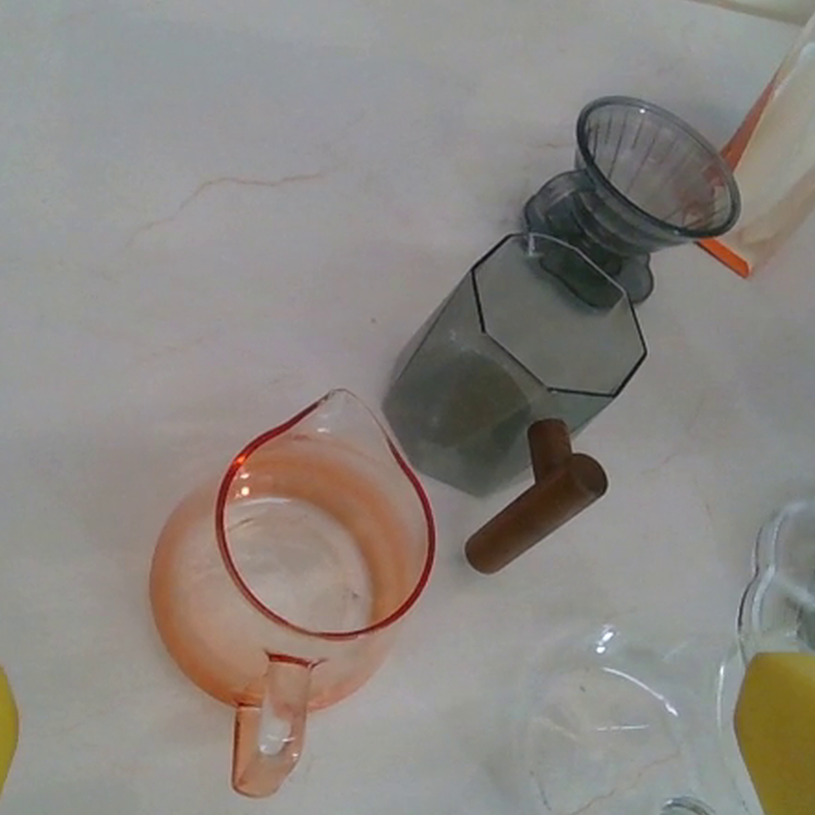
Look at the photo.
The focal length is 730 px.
Input: What does the orange pitcher measure across?
(a) 4 inches
(b) 7 inches
Output: a
